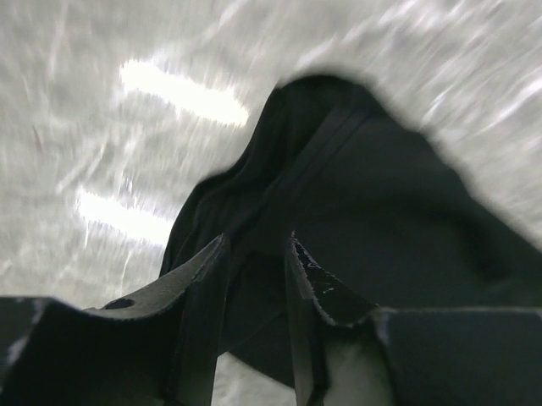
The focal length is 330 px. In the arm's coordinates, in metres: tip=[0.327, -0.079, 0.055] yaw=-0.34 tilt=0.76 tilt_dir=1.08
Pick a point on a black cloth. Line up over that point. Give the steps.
Black cloth: at (330, 171)
Where the gripper would land: (250, 228)
Error right in the picture ≈ 0.043 m
Error up in the picture ≈ 0.032 m
Picture right, in the arm's axes = (cos(yaw), sin(yaw)) = (cos(-0.34), sin(-0.34)) = (0.943, -0.333)
Picture up, in the arm's axes = (-sin(yaw), cos(yaw)) = (0.333, 0.943)
Move = error right × picture right + error up × picture up = 0.043 × (0.943, -0.333) + 0.032 × (0.333, 0.943) = (0.051, 0.016) m
Target = tip + move = (0.327, -0.079) + (0.051, 0.016) = (0.378, -0.063) m
Length of the move = √(0.051² + 0.016²) = 0.053 m
Lined up already (within 0.02 m)? 0.053 ≥ 0.02, so no
